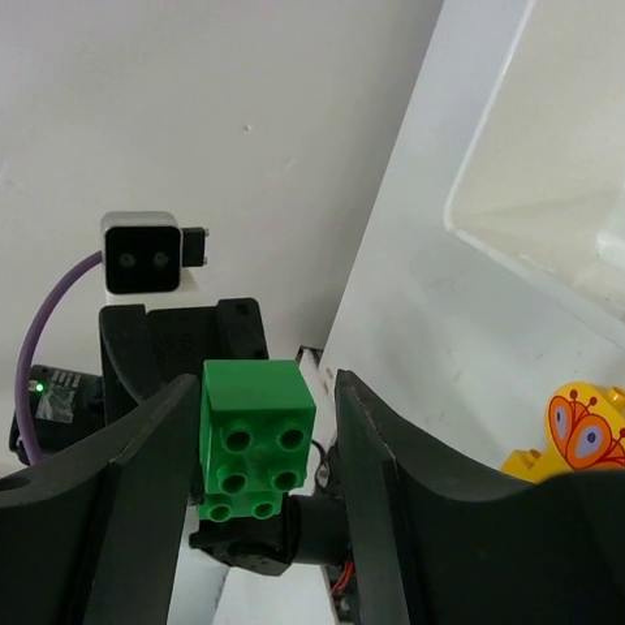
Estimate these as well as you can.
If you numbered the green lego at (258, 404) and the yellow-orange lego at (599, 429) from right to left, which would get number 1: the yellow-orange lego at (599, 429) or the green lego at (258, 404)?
the yellow-orange lego
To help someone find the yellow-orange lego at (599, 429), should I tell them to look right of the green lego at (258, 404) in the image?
yes
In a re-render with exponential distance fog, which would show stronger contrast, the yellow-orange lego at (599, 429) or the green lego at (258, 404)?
the green lego
